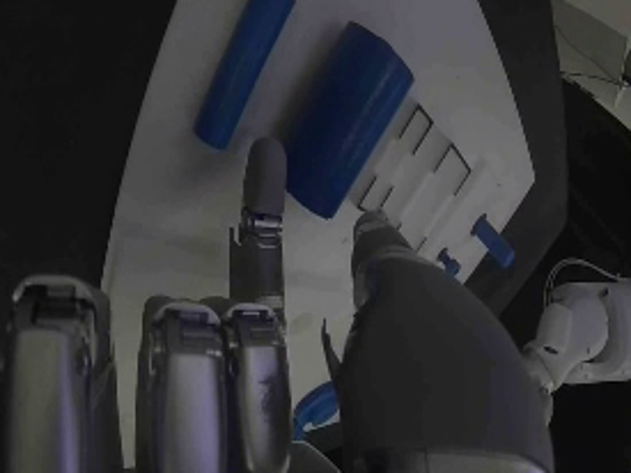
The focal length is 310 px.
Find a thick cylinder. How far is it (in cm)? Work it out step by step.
Position in the image: (345, 115)
Edge pixels: (306, 100), (377, 143)
Apparent size = sqrt((377 - 306)^2 + (143 - 100)^2) = 83 px
Real size ≈ 3.1 cm
Distance from the camera = focal length * real size / apparent size = 310 * 3.1 / 83 = 11.6 cm
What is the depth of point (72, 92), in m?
0.090
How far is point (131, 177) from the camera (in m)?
0.115
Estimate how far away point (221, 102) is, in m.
0.102
